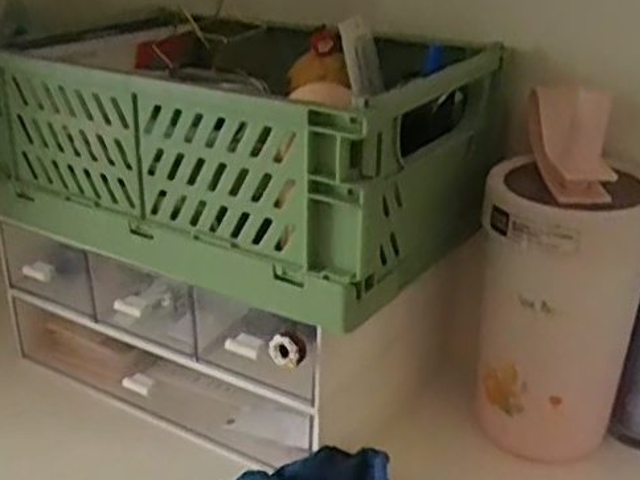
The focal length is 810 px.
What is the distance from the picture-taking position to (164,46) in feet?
1.71

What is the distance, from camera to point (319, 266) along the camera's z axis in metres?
0.36

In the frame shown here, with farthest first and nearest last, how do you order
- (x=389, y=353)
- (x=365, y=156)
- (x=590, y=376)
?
1. (x=389, y=353)
2. (x=590, y=376)
3. (x=365, y=156)

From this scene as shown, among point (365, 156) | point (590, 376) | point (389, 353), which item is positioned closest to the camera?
point (365, 156)

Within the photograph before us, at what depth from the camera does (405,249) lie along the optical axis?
389 mm

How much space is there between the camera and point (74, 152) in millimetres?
434

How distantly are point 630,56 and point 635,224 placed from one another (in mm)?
352

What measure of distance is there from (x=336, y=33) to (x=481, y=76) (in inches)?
3.41

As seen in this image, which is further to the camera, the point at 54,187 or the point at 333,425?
the point at 54,187

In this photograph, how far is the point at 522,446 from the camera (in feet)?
1.42

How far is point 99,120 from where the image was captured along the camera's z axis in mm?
416

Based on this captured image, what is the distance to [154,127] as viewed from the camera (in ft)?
1.27

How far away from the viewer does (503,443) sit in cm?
43.7

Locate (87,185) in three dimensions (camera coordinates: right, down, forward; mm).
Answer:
(-126, -30, 436)

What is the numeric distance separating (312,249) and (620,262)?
0.14 metres

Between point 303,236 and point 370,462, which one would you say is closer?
point 303,236

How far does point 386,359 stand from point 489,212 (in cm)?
10.4

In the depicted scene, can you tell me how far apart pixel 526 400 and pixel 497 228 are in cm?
9.5

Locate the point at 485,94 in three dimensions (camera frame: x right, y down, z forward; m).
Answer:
(0.086, -0.075, 0.427)

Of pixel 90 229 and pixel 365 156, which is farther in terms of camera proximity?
pixel 90 229

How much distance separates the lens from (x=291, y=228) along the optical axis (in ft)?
1.19

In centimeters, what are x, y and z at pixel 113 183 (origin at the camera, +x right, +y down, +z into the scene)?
(-10.9, -3.0, 42.2)

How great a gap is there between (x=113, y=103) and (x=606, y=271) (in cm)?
25.1
